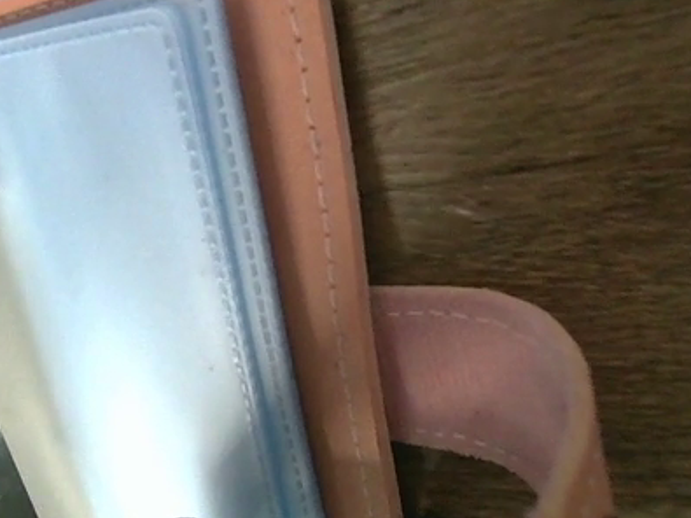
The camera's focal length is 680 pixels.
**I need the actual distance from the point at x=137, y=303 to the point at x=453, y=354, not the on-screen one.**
4 cm

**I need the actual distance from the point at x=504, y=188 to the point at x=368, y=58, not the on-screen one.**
2 cm

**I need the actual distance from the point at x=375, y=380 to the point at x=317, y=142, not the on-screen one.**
3 cm

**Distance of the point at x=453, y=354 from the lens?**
8 cm

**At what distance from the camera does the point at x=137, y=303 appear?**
9 cm

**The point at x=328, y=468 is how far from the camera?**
9 cm

